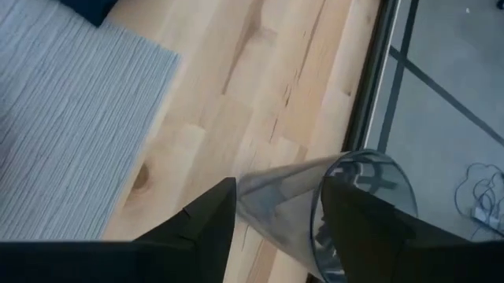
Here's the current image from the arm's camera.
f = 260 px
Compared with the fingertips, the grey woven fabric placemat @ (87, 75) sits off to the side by 17 cm to the left.
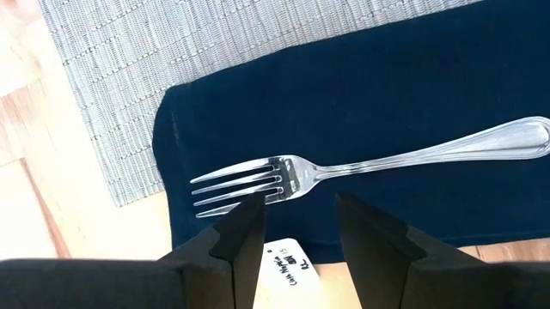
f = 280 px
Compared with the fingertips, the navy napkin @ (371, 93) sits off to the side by 4 cm to the right.
